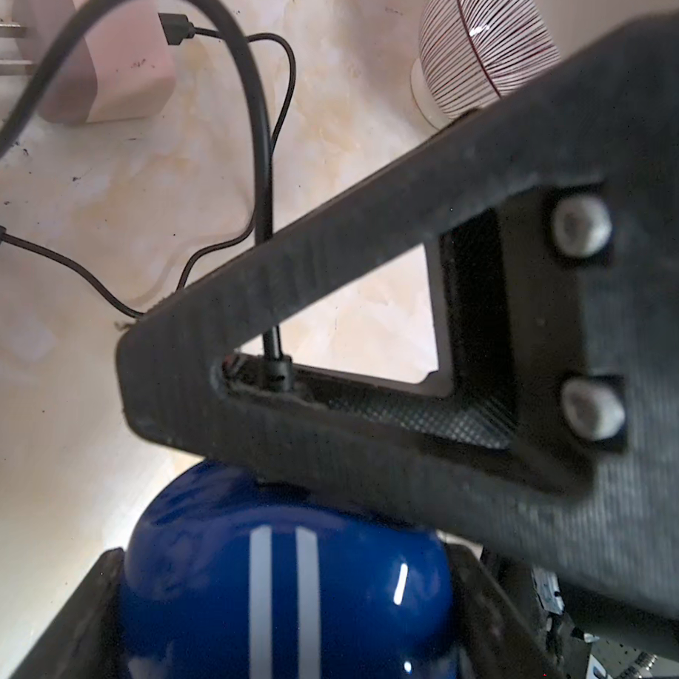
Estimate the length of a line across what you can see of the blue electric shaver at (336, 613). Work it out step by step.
Real span ≈ 5.0 cm
Opposite edges: (118, 613), (456, 613)
Span in pixels = 456 - 118 = 338 px
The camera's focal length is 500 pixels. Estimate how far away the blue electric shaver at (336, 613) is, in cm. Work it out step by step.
Distance from the camera = focal length * real span / span in pixels = 500 * 5.0 / 338 = 7.4 cm
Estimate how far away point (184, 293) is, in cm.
7.4
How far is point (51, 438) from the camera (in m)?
0.16
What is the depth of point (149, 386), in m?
0.07
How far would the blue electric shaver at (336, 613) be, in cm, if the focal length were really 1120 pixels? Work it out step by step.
Distance from the camera = focal length * real span / span in pixels = 1120 * 5.0 / 338 = 16.6 cm
